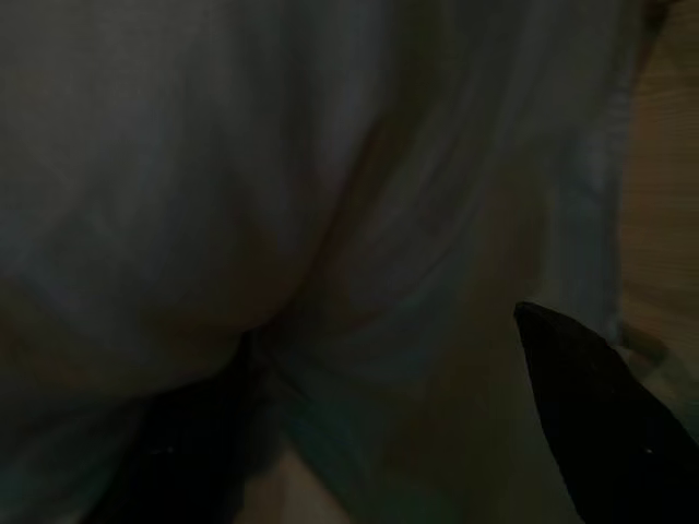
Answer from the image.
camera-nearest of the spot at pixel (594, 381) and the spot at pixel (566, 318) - The spot at pixel (594, 381).
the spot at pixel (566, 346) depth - 89 mm.
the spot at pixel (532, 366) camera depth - 94 mm.
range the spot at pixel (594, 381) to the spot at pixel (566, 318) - 24 mm.
